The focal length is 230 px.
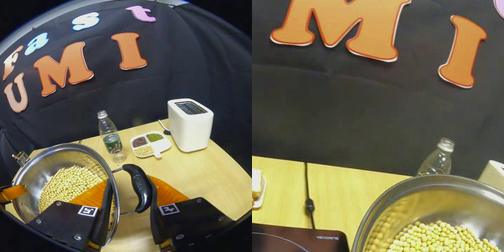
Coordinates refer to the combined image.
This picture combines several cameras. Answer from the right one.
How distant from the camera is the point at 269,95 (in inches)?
23.51

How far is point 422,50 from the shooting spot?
66.8cm

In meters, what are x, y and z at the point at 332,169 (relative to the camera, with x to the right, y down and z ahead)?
(-0.133, 0.145, 0.639)

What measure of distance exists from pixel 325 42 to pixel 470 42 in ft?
1.532

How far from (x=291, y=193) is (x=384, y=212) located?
35.5cm

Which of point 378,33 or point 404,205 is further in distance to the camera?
point 378,33

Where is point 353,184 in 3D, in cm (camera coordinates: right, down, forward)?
(-6.4, 17.7, 58.3)

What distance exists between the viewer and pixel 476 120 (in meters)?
0.738

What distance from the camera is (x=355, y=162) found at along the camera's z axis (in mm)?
736

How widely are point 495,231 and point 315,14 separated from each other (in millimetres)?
680

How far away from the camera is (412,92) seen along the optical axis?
705 millimetres

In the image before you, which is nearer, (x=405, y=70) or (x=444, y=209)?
(x=444, y=209)

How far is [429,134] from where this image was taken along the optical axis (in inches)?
29.56

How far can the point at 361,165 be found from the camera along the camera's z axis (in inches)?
29.48

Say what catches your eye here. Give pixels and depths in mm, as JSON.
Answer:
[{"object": "steel pot", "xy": [501, 215], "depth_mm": 251}]

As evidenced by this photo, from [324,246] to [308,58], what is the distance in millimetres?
544

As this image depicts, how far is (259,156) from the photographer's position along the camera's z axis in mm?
640

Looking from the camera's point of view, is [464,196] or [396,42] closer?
[464,196]
